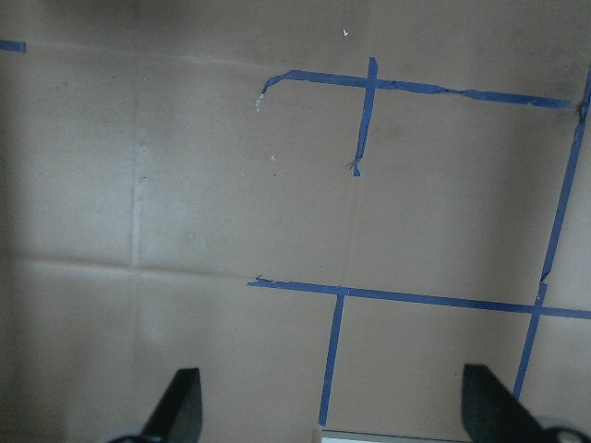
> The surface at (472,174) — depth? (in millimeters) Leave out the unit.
485
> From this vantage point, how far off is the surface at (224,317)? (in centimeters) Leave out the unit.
52.1
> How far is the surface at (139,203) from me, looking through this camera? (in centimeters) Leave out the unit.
49.2
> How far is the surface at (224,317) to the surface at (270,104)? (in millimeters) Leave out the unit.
256
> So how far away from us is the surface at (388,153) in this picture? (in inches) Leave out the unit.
18.9
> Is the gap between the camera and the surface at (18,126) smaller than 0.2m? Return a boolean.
False
